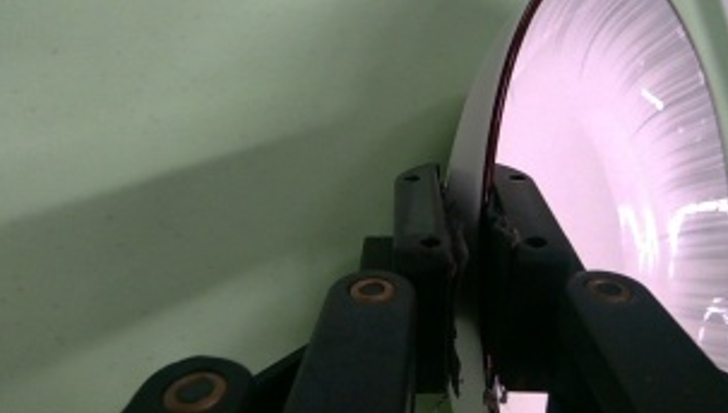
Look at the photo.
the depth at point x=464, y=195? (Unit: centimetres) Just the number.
9.7

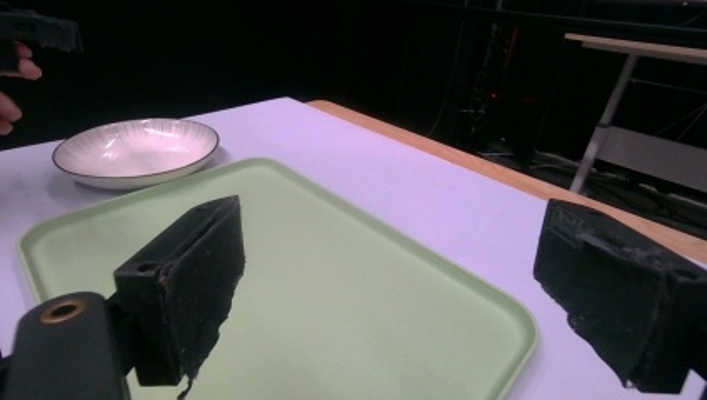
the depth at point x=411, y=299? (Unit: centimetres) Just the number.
29.9

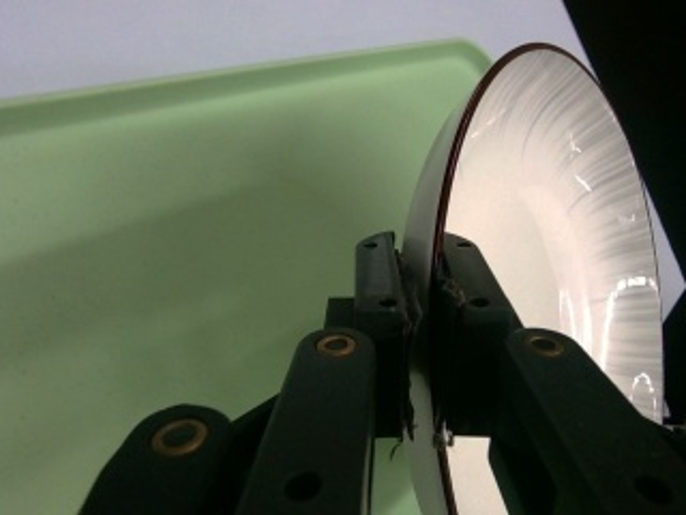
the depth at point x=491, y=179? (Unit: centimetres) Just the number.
17.4

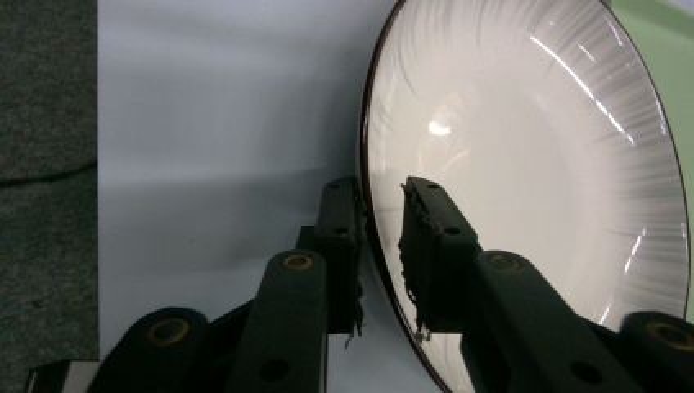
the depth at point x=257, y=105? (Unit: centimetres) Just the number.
13.0

